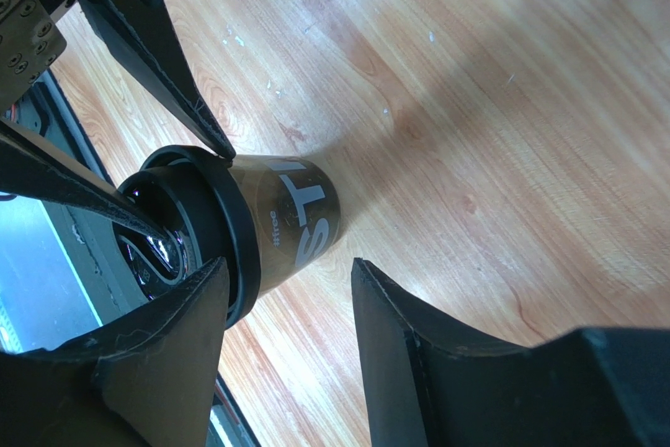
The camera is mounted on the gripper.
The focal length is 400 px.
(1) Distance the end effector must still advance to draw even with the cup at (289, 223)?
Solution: 3.7 cm
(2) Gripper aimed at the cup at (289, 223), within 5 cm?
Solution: Yes
